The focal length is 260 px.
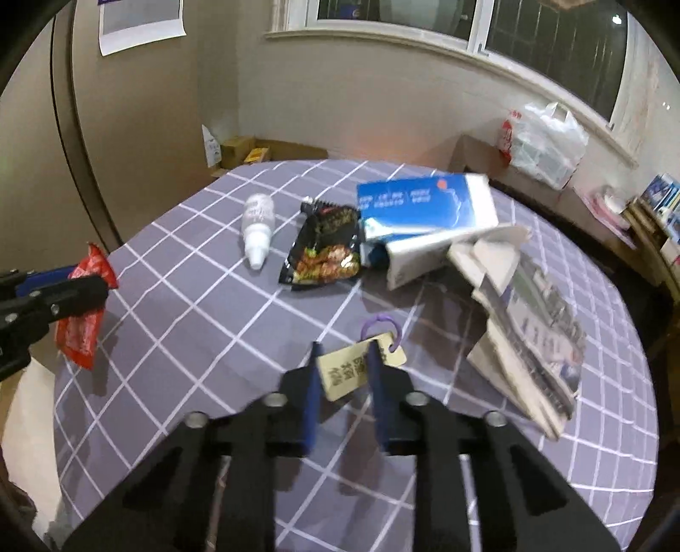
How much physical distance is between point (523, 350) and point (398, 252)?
0.091m

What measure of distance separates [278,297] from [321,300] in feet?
0.087

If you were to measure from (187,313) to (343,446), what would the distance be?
0.381ft

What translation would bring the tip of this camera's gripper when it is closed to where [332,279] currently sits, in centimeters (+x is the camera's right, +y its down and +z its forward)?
(-0.7, -3.9, 2.9)

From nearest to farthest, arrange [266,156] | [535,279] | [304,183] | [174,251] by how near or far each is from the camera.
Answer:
1. [535,279]
2. [174,251]
3. [304,183]
4. [266,156]

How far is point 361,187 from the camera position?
185mm

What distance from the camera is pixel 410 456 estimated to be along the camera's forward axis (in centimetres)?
10.2

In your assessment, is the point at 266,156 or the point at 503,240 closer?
the point at 503,240

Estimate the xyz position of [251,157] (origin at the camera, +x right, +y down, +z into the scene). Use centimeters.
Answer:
(-38.8, -53.9, 97.9)

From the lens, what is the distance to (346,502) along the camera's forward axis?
0.086m

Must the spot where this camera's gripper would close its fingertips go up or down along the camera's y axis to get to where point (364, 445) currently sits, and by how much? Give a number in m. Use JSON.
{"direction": "down", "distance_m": 0.039}

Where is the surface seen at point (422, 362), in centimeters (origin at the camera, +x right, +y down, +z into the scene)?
(4.5, 4.5, 13.8)

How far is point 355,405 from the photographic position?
118mm

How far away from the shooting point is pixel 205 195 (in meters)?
0.220

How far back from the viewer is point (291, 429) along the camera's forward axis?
65 mm

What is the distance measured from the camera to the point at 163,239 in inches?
6.94

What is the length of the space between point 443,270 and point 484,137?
891 mm

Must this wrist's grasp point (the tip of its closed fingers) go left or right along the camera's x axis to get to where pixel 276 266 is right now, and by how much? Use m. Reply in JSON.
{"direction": "left", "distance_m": 0.046}

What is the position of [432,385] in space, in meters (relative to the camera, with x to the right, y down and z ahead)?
(0.049, 0.056, 0.129)

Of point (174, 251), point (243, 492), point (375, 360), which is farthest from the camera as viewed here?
point (174, 251)

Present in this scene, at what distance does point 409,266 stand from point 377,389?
0.082 metres

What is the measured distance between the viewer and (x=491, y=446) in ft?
0.175

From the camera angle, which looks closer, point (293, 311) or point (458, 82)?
point (293, 311)

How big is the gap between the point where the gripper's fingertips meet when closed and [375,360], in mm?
29

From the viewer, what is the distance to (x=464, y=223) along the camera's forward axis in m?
0.186

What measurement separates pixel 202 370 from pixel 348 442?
0.271ft

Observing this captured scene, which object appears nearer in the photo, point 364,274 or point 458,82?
point 364,274
